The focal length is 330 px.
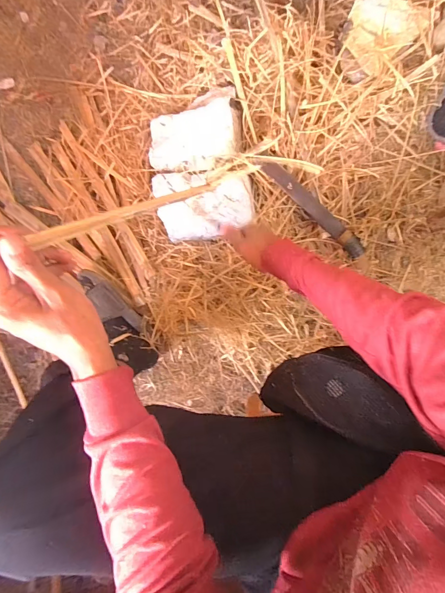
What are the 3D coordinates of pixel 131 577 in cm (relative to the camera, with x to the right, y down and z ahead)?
(-7.8, 24.3, 28.7)

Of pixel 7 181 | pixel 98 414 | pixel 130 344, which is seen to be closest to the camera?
pixel 98 414

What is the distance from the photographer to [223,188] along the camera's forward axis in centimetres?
65.7

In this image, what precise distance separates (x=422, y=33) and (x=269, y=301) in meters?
0.58

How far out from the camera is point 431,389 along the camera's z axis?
0.29 meters

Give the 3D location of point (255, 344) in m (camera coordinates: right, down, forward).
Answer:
(0.071, 0.103, 0.715)

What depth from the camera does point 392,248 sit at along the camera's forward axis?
0.67m

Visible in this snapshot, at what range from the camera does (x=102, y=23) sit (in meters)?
0.80

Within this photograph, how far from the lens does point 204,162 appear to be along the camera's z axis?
2.170 ft

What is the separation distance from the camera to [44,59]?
2.763ft

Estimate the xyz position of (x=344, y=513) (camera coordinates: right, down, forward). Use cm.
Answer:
(12.6, 22.5, 34.5)

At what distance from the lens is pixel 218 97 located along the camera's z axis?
0.65 m

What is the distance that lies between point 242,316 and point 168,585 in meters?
0.49

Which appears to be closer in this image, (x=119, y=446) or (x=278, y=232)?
(x=119, y=446)

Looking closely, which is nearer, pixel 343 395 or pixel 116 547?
pixel 116 547

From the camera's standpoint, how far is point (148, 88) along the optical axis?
768 mm

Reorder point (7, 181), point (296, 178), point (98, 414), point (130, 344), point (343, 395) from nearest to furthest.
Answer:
point (98, 414) < point (343, 395) < point (296, 178) < point (130, 344) < point (7, 181)

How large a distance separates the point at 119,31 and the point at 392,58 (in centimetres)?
61.0

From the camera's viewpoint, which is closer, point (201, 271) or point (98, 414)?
point (98, 414)

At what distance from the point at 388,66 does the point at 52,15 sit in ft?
2.65

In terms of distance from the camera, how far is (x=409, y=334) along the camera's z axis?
1.079 ft

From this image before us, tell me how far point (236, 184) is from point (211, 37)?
1.124 feet

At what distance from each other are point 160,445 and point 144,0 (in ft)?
3.11
